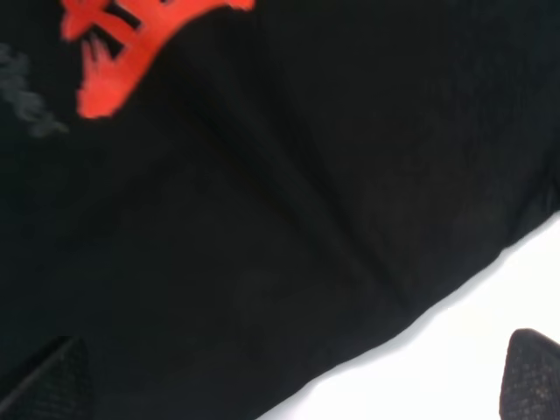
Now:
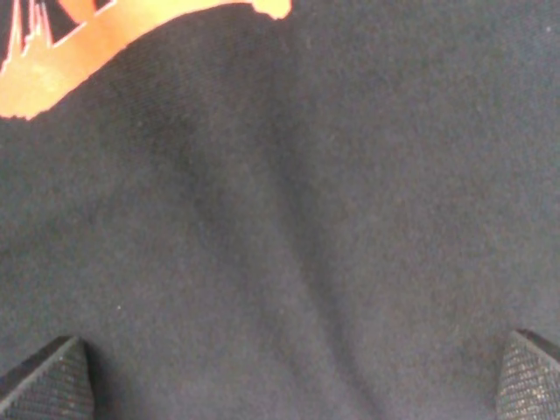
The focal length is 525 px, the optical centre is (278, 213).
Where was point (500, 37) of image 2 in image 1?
out of view
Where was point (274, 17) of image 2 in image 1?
[244, 9]
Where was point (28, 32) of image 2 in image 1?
[95, 60]
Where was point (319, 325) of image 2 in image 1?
[327, 214]
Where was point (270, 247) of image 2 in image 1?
[280, 165]
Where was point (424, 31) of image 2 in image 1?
out of view
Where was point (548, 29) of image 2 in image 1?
out of view
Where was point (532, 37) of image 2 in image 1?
out of view
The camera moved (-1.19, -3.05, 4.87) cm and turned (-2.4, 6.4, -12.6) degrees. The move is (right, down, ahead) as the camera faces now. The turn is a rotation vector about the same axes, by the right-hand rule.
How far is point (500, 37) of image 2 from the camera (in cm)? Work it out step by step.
Match in image 1: out of view, so can't triangulate
Estimated depth ≈ 10.2 cm
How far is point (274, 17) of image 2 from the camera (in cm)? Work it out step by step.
Match in image 1: (244, 9)
Lens distortion: small
With the camera's turn undone = (244, 9) rotated by (2.4, -6.4, 12.6) degrees = (233, -28)
Disparity in y = -28 - 17 = -45 px
Pixels from centre = -28 - 213 = -241 px
Depth = (focal length × move down - pixels from centre × move ahead) / disparity = (525 × (-3.05) - (-241) × 4.87) / (-45) = (-1601.25 - (-1173.67)) / (-45) = -427.58 / (-45) = 9.5 cm
